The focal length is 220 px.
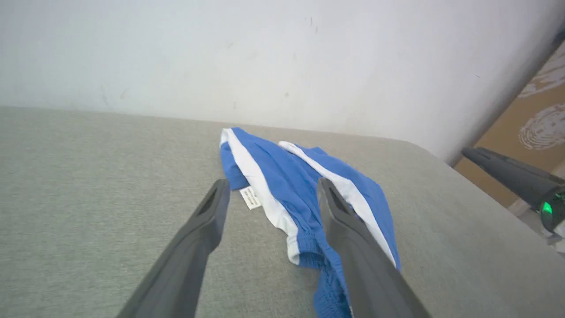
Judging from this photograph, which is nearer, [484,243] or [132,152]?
[132,152]

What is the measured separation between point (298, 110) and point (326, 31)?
0.198 m

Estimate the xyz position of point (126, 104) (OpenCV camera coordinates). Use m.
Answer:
(-0.336, -0.139, 0.458)

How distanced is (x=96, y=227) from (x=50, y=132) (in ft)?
0.613

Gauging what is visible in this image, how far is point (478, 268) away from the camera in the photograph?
27.9cm

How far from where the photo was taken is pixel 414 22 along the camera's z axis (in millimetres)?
539

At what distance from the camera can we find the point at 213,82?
1.596ft

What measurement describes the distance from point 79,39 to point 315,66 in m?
0.478

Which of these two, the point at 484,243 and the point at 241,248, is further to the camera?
the point at 484,243

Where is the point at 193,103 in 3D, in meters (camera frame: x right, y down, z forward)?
(-0.208, -0.151, 0.502)

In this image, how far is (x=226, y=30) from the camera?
1.405 ft

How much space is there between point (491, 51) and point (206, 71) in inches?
35.84

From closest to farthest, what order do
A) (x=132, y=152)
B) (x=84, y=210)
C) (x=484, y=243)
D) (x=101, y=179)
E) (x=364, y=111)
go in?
(x=84, y=210), (x=101, y=179), (x=132, y=152), (x=484, y=243), (x=364, y=111)

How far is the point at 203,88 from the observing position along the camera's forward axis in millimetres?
489

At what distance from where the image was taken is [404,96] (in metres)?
0.689

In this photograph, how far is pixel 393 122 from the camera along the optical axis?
0.748m

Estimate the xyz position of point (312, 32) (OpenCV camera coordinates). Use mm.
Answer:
(68, -306, 481)

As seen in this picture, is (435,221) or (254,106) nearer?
(435,221)

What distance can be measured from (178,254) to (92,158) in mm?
266

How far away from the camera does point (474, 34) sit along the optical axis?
0.618m

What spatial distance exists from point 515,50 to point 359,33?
0.683m

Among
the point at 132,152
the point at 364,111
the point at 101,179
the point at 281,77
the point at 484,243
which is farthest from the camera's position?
the point at 364,111

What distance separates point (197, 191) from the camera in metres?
0.244
